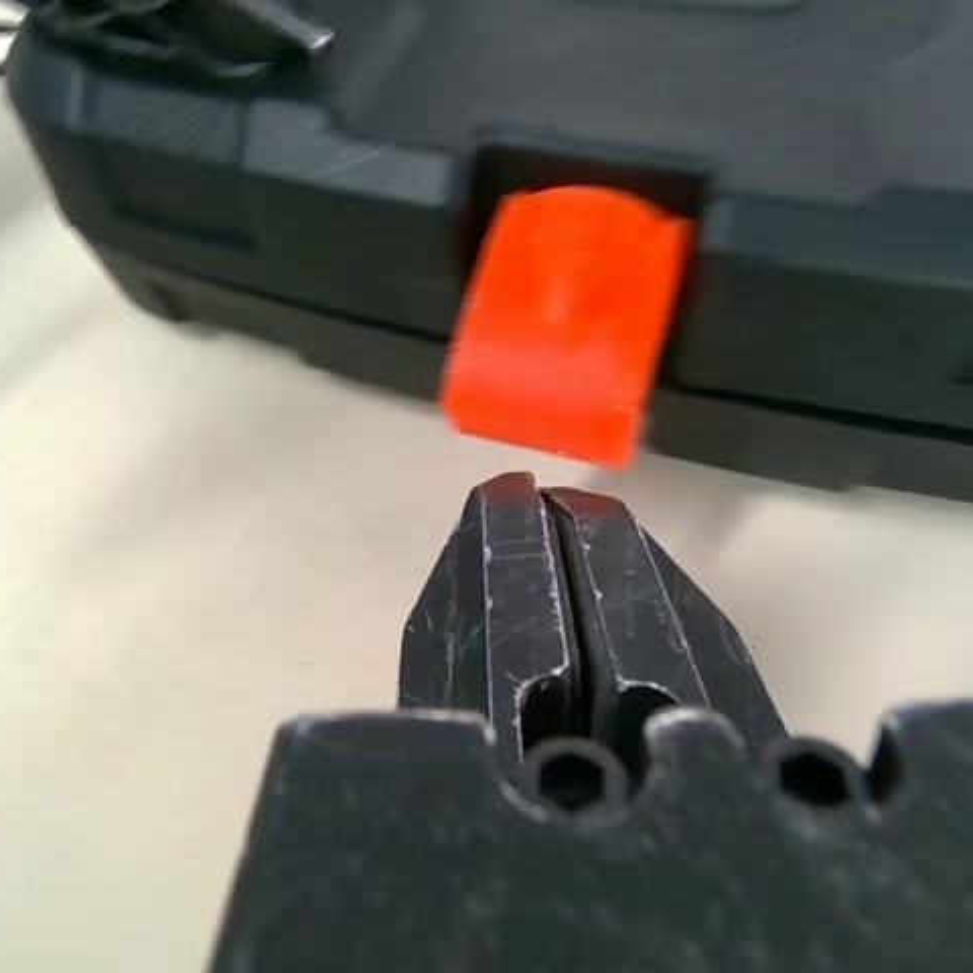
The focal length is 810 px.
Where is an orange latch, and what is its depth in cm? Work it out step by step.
Location: (566, 315)
Edge pixels: (529, 447), (601, 189)
Apparent size = sqrt((601 - 529)^2 + (447 - 189)^2) = 268 px
True size: about 3.9 cm
Distance = focal length * true size / apparent size = 810 * 3.9 / 268 = 11.8 cm
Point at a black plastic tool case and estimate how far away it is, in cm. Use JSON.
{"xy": [905, 173], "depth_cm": 10.9}
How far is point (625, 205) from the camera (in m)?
0.116
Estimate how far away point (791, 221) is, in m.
0.108
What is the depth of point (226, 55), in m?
0.128
